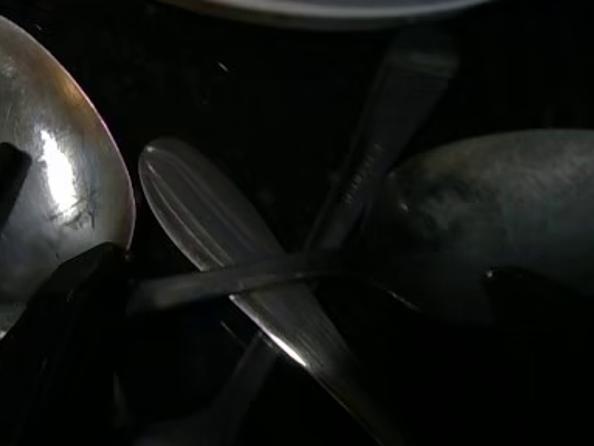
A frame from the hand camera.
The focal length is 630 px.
distance camera to the surface at x=390, y=212: 0.115 metres
d_depth(the surface at x=145, y=62, the surface at x=157, y=149): 0.023 metres
the surface at x=72, y=110 compared to the surface at x=44, y=304, nearer: The surface at x=44, y=304
